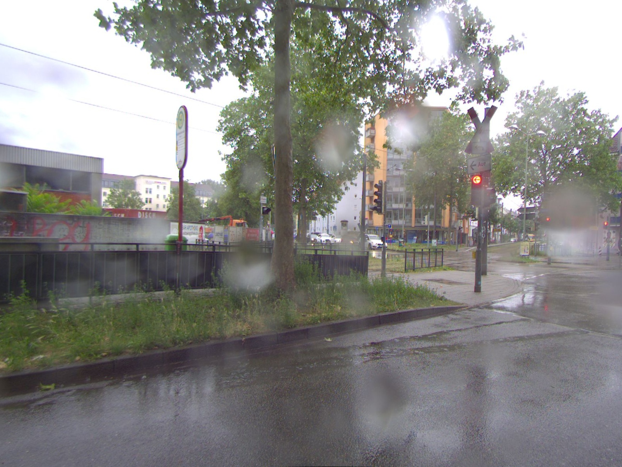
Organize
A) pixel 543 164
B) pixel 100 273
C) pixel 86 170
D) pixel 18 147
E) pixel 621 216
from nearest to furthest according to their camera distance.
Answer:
pixel 100 273
pixel 18 147
pixel 86 170
pixel 543 164
pixel 621 216

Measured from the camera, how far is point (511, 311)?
7.42 meters

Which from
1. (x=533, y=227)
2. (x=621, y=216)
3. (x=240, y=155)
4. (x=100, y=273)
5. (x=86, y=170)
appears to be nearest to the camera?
(x=100, y=273)

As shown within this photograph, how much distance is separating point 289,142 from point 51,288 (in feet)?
14.9

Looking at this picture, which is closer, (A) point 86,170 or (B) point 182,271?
(B) point 182,271

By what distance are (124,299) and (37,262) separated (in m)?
1.79

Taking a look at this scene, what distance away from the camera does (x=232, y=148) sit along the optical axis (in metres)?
26.9

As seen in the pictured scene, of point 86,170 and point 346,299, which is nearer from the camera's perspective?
point 346,299

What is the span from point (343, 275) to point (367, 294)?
808 millimetres

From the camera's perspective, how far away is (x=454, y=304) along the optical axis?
790cm

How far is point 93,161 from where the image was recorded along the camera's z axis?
21.3m

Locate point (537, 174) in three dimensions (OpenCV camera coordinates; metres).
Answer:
(24.38, -6.10, 39.95)

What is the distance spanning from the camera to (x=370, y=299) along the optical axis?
25.1 ft

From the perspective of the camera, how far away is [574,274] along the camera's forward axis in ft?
46.2

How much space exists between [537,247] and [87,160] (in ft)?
132

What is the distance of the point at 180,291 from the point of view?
20.4 feet

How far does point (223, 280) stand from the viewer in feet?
20.7

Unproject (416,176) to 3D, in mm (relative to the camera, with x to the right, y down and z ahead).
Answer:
(15153, -7791, 54291)

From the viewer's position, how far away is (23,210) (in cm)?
1449

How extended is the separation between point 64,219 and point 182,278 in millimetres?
10934

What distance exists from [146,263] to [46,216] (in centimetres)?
1067

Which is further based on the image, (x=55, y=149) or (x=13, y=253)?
(x=55, y=149)

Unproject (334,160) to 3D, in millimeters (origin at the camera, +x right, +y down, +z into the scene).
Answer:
(1911, -5479, 29913)
